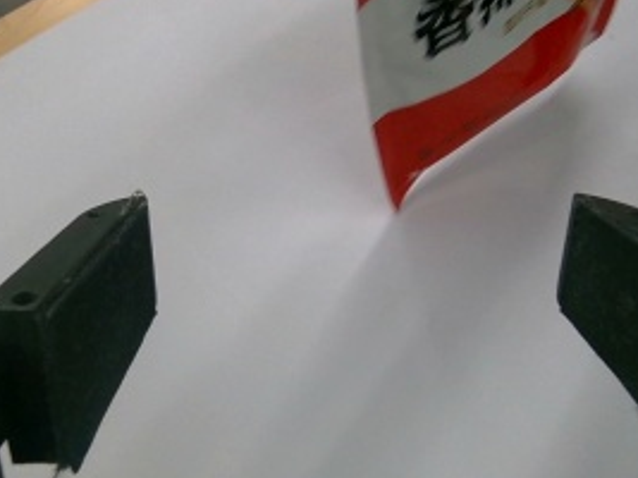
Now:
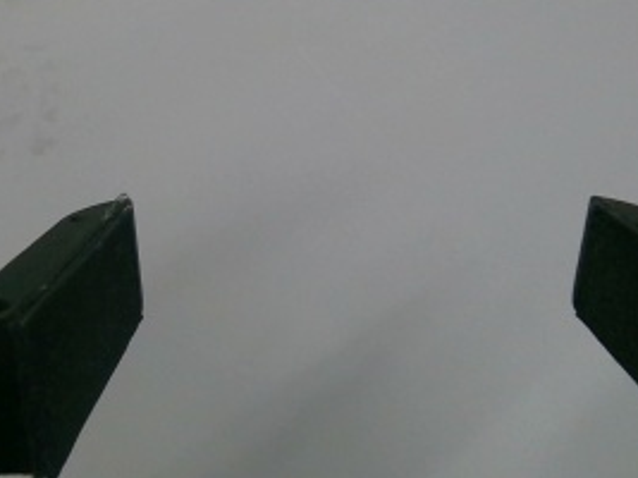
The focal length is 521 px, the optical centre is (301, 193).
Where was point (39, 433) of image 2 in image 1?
on the gripper
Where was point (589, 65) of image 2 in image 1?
hidden
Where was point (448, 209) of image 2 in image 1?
[303, 363]
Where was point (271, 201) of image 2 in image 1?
[140, 395]
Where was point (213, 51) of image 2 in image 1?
[57, 214]
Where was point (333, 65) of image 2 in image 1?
[178, 209]
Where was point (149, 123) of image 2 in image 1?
hidden
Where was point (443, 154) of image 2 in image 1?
[292, 298]
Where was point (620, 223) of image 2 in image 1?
on the gripper
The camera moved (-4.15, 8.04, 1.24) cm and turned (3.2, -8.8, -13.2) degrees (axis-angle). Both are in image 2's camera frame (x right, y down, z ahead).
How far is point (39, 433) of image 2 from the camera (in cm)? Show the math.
Match in image 1: it moves with the camera, so can't triangulate
Estimated depth ≈ 6.6 cm
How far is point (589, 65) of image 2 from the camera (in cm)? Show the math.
Match in image 1: hidden, so can't triangulate
Estimated depth ≈ 25.7 cm
